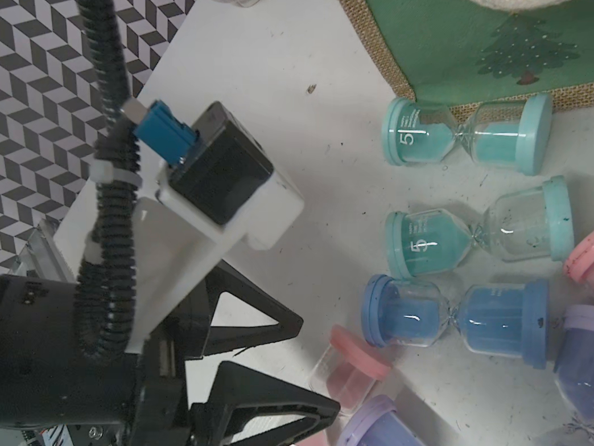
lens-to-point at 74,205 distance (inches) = 24.1
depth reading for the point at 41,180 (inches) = 24.5
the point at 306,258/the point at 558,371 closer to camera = point at 558,371
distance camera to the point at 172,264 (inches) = 5.9
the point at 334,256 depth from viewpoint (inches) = 12.2
